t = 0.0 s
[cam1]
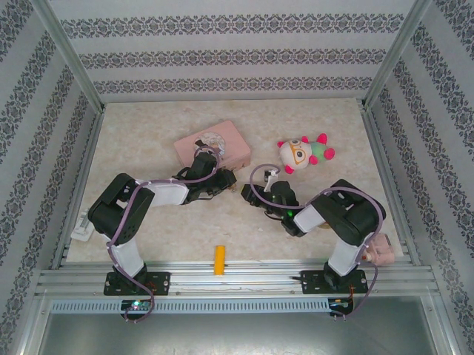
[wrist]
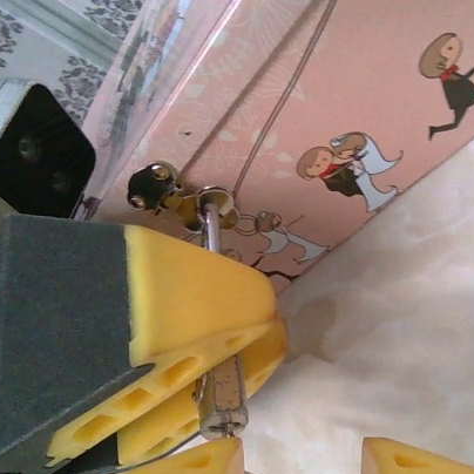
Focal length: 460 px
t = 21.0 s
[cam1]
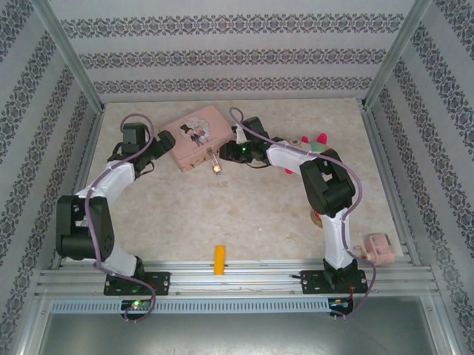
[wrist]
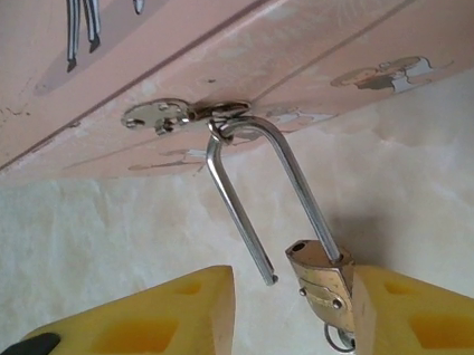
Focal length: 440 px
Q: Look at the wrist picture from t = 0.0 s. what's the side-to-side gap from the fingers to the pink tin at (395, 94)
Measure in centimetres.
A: 3cm right
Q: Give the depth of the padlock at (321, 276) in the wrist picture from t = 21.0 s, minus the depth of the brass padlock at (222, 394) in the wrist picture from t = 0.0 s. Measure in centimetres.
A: 2cm
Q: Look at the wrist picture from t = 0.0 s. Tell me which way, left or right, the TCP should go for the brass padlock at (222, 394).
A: Left
